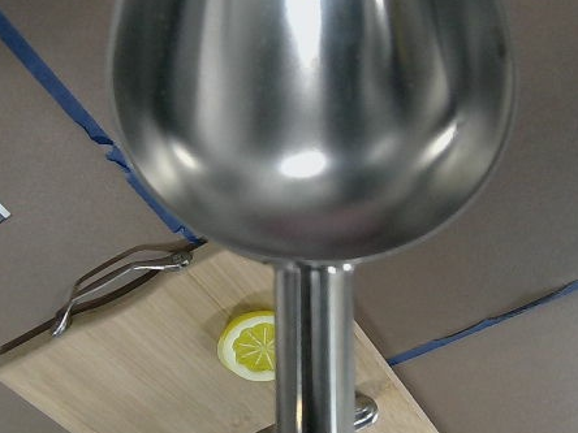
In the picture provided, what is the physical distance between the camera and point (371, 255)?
4.85 inches

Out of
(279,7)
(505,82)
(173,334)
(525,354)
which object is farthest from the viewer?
(525,354)

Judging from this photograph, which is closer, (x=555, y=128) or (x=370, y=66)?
(x=370, y=66)

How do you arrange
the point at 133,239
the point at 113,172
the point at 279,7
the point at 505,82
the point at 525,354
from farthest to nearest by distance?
the point at 525,354, the point at 133,239, the point at 113,172, the point at 505,82, the point at 279,7

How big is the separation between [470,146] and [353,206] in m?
0.030

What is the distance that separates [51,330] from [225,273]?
5.20 inches

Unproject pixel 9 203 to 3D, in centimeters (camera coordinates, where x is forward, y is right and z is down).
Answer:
(36.3, -17.2, -0.8)

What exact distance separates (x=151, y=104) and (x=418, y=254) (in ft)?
1.033

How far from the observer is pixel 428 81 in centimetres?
12.0

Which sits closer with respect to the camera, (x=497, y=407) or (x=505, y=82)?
(x=505, y=82)

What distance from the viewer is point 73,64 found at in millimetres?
318

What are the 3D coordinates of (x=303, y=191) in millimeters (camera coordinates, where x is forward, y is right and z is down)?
(117, 3, -5)

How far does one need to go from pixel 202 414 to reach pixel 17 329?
6.06 inches

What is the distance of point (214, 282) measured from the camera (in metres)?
0.391

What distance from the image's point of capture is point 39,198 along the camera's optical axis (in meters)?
0.363

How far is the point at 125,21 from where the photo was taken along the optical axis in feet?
0.422

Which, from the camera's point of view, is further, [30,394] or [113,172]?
[30,394]

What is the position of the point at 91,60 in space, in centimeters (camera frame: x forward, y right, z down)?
(31.8, -10.5, -8.3)

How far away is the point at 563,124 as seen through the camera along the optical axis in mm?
365

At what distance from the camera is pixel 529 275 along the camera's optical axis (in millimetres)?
433

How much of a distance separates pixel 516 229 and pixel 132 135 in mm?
336

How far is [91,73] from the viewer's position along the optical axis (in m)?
0.322

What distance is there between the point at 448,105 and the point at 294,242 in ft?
0.135
